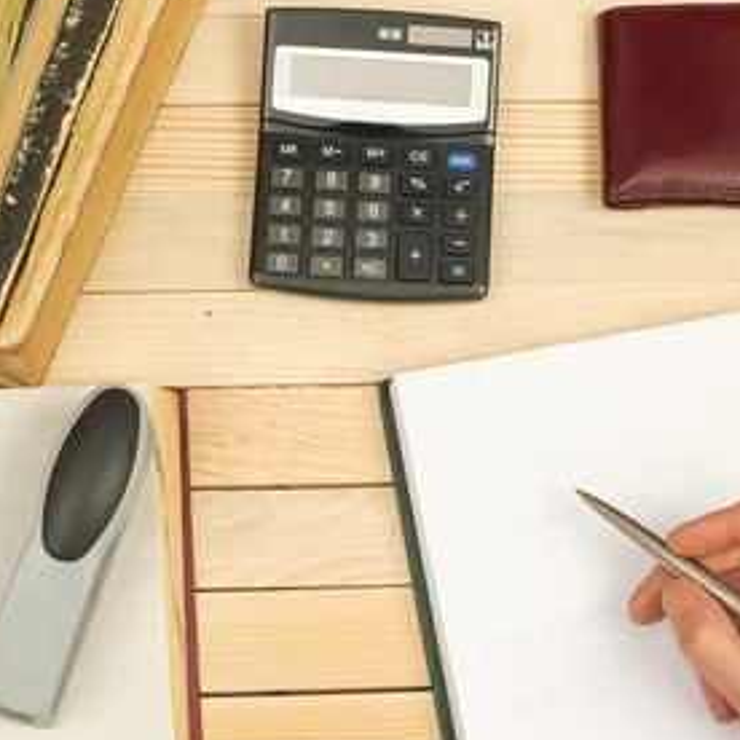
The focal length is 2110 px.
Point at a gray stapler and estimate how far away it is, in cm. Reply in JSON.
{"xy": [65, 556], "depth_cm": 97.2}
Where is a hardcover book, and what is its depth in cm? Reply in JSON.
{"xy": [105, 130], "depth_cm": 101.0}
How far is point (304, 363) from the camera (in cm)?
104.9
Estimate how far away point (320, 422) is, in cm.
104.3
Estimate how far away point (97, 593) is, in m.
0.991
